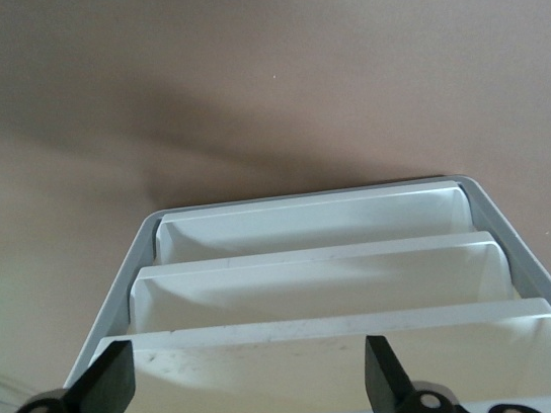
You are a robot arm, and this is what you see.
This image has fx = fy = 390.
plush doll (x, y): no plush doll in this image
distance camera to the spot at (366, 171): 33.1 centimeters
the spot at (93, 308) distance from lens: 44.0 centimeters
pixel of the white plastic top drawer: (353, 340)
